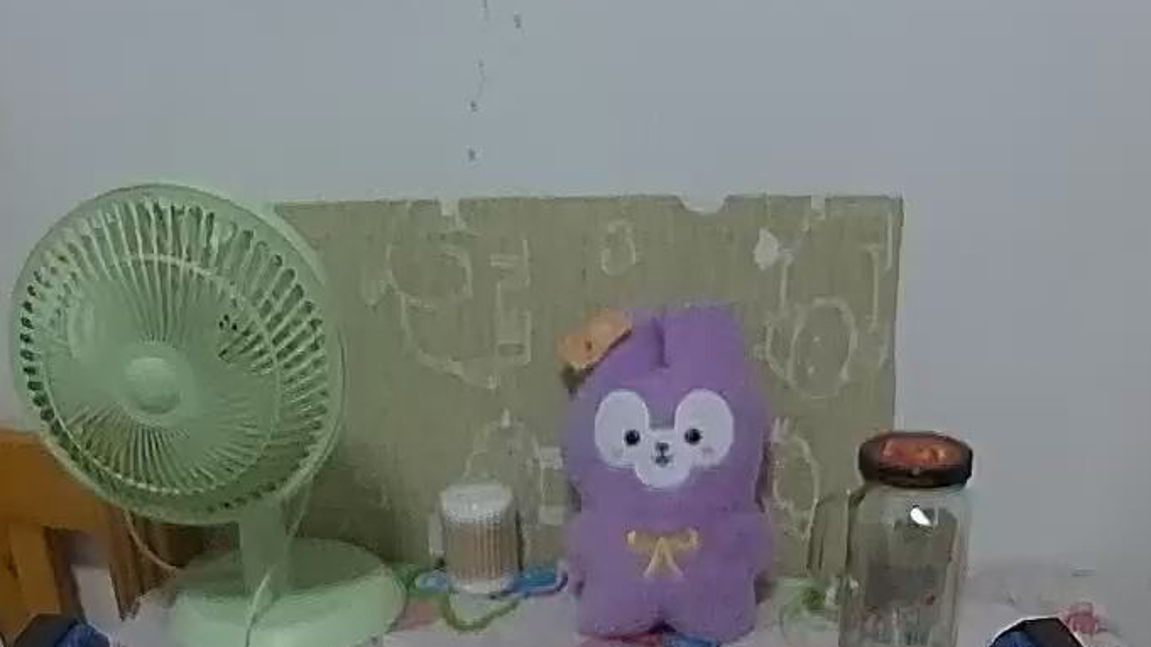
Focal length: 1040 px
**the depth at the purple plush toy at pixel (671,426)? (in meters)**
The depth is 0.677 meters.

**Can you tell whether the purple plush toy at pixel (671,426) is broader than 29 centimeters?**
No

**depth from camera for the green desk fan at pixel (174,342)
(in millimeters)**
It's about 572 millimeters away.

